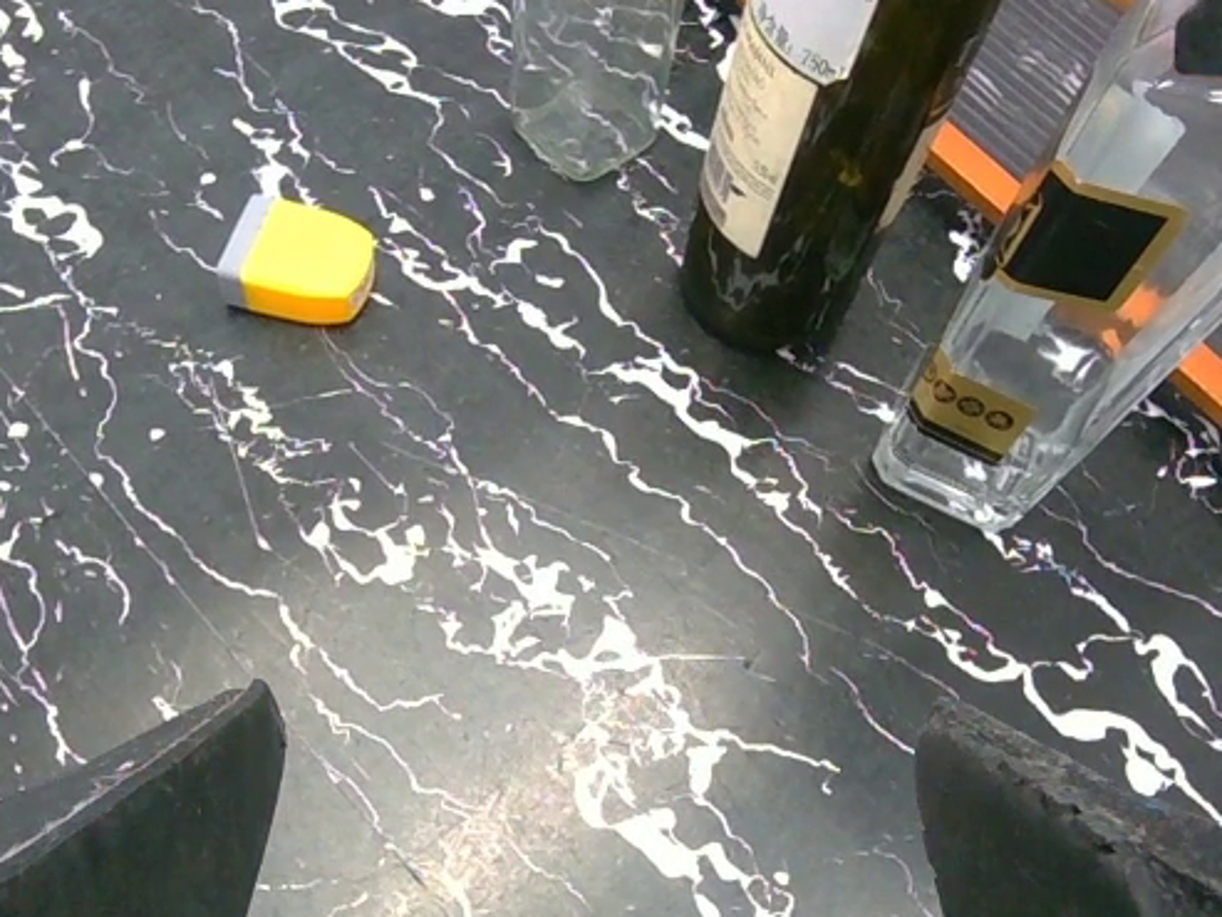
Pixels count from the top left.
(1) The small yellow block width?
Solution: About 5.5 cm
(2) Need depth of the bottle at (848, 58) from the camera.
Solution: About 31.3 cm
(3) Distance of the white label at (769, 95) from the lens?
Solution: About 33.9 cm
